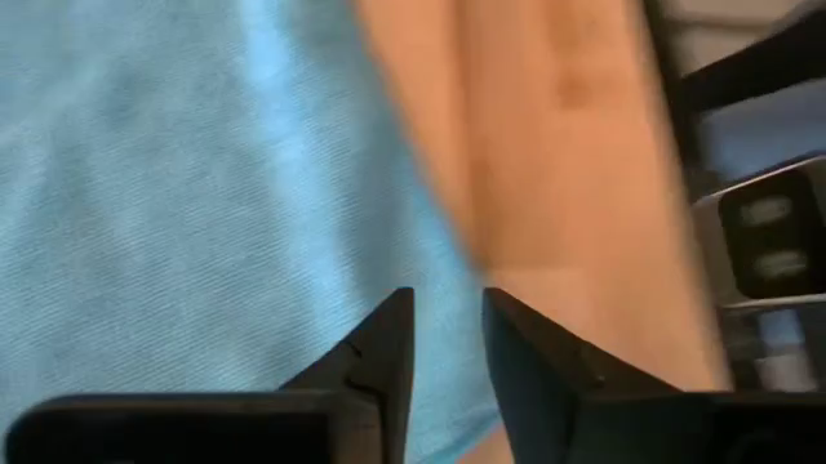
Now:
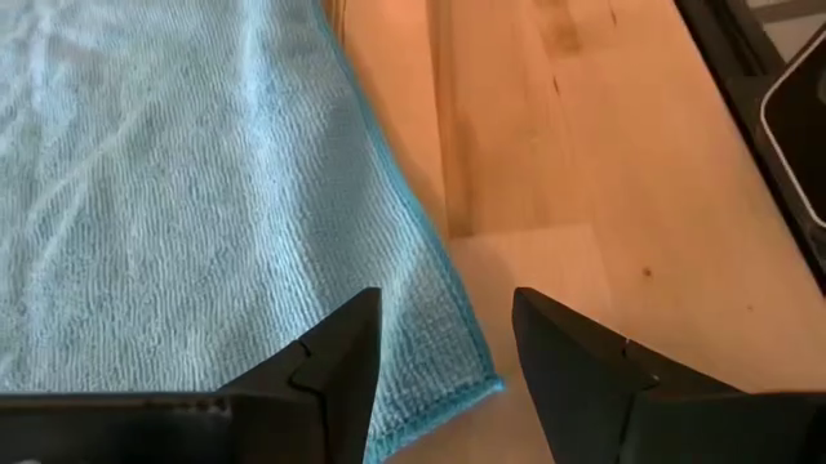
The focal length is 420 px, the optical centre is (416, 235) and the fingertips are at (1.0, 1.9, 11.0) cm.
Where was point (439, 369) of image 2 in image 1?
[458, 397]
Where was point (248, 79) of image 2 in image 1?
[264, 64]
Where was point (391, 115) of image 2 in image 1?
[423, 141]
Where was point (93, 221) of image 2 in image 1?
[66, 201]
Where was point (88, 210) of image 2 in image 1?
[55, 186]
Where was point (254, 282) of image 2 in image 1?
[291, 293]
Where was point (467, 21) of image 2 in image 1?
[492, 48]
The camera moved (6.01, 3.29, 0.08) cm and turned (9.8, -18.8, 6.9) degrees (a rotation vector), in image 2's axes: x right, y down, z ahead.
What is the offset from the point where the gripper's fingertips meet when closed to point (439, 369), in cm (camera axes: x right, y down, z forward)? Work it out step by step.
In image 1: (458, 397)
Lens distortion: small
Corrected for the turn = (458, 397) rotated by (-9.8, 18.8, -6.9) degrees = (648, 493)
Disparity in x = 648 − 439 = 209 px
Pixels from centre = 648 − 416 = 232 px
Depth = (focal length × move right − pixels from centre × move ahead) ÷ disparity = (420 × 6.01 − 232 × 0.08) ÷ 209 = (2524.2 − 18.56) ÷ 209 = 2505.64 ÷ 209 = 12.0 cm
Right of the camera = (x − centre x) × depth ÷ focal length = (439 − 416) × 12.0 ÷ 420 = 0.7 cm
Down from the camera = (y − centre y) × depth ÷ focal length = (369 − 235) × 12.0 ÷ 420 = 3.8 cm
From the fingertips = (right, down, depth) − fingertips = (0.7, 3.8, 12.0) − (1.0, 1.9, 11.0) = (-0.3, 1.9, 1.0) cm
Between the fingers? no
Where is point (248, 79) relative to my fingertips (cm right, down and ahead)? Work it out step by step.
In image 1: (264, 64)
Lens distortion: small
Corrected for the turn = (264, 64) rotated by (-9.8, 18.8, -6.9) degrees = (399, 161)
Disparity in x = 399 − 248 = 151 px
Pixels from centre = 399 − 416 = -17 px
Depth = (focal length × move right − pixels from centre × move ahead) ÷ disparity = (420 × 6.01 − (-17) × 0.08) ÷ 151 = (2524.2 − (-1.36)) ÷ 151 = 2525.56 ÷ 151 = 16.7 cm
Right of the camera = (x − centre x) × depth ÷ focal length = (248 − 416) × 16.7 ÷ 420 = -6.7 cm
Down from the camera = (y − centre y) × depth ÷ focal length = (79 − 235) × 16.7 ÷ 420 = -6.2 cm
From the fingertips = (right, down, depth) − fingertips = (-6.7, -6.2, 16.7) − (1.0, 1.9, 11.0) = (-7.7, -8.1, 5.7) cm
Between the fingers? no
